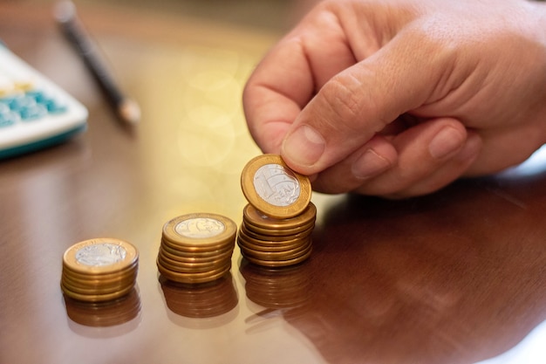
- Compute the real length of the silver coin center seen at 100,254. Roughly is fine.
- About 0.02 m.
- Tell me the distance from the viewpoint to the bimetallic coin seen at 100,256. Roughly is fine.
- It's 0.41 m away.
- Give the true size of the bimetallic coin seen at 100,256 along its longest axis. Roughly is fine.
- Somewhere around 0.03 m.
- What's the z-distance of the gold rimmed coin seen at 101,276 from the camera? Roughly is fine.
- Somewhere near 0.40 m.
